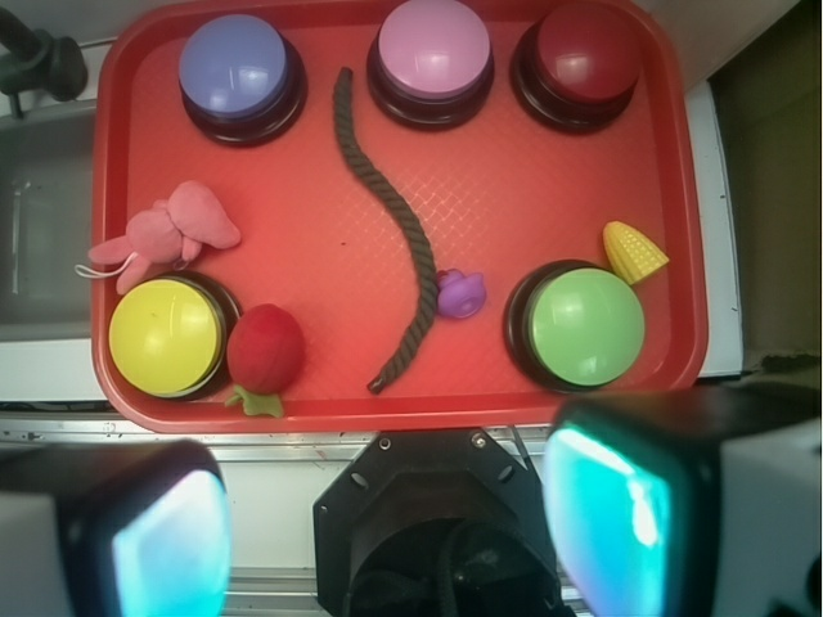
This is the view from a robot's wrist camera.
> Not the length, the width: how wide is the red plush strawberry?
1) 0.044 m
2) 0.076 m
1
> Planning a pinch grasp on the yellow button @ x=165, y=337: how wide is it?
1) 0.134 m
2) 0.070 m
2
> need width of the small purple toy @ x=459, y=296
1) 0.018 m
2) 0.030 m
2
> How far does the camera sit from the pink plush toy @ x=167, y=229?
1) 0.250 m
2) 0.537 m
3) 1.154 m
1
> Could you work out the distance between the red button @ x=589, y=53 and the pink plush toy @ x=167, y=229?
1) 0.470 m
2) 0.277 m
2
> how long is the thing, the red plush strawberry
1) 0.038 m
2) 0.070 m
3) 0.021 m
2
